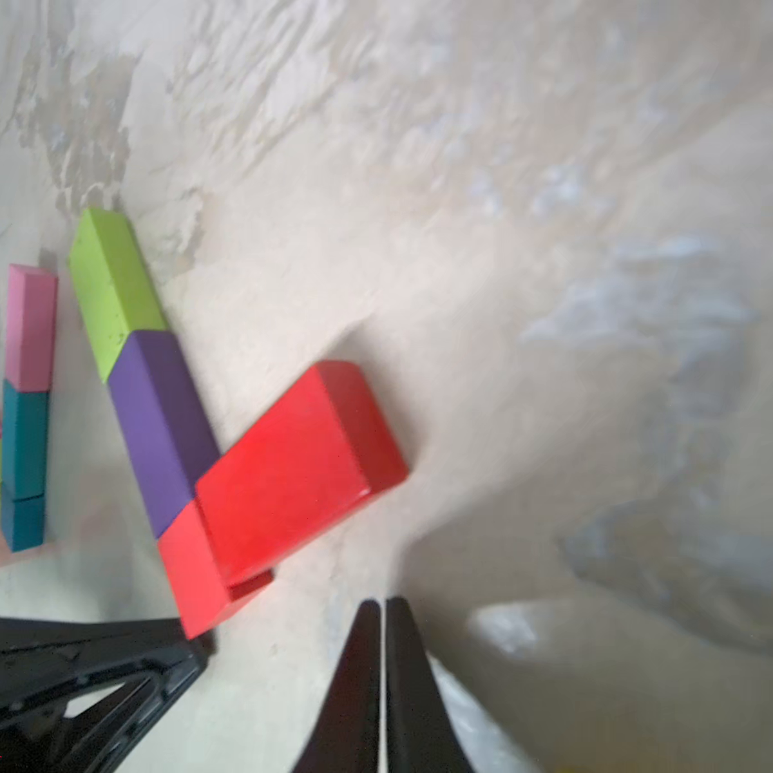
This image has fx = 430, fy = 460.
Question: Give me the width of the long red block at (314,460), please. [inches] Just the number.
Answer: 1.2

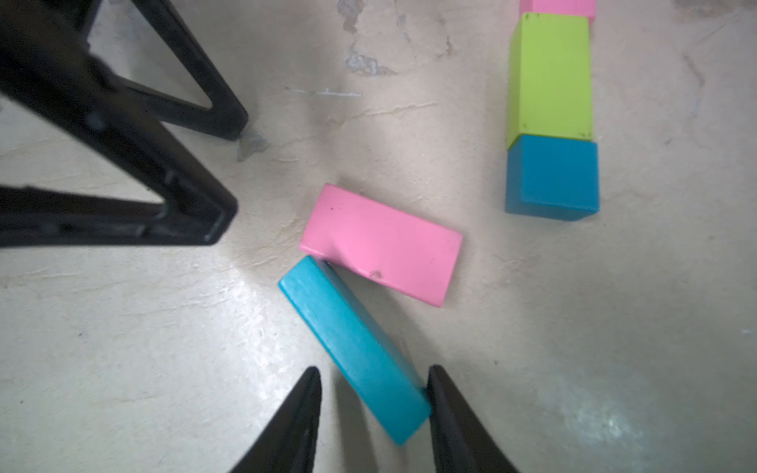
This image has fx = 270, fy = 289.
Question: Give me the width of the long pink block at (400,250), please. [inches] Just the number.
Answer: 1.1

